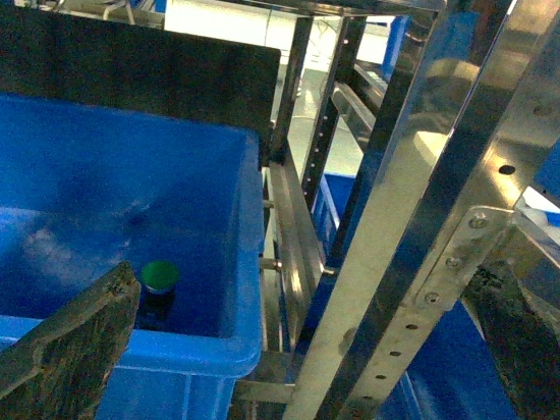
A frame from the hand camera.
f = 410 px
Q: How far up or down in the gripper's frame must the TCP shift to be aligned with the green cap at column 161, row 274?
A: down: 21.8 cm
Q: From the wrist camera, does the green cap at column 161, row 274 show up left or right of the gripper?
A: left
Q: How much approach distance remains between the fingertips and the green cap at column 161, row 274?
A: 23.1 cm
